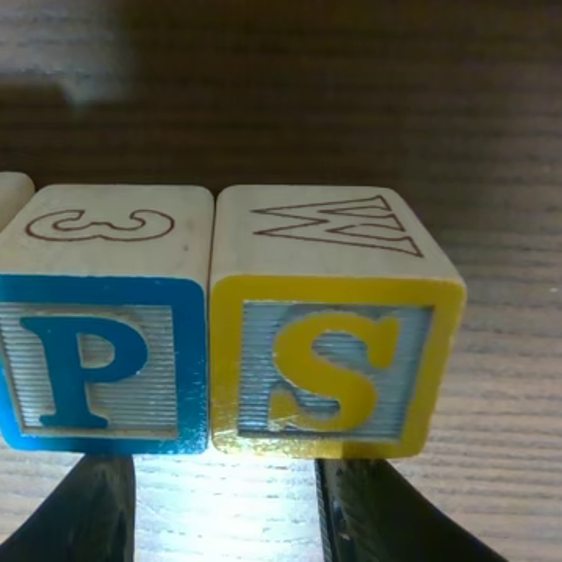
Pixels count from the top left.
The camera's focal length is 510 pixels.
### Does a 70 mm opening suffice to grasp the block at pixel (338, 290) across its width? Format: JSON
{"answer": true}

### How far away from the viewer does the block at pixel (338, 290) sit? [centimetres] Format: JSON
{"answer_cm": 5.9}

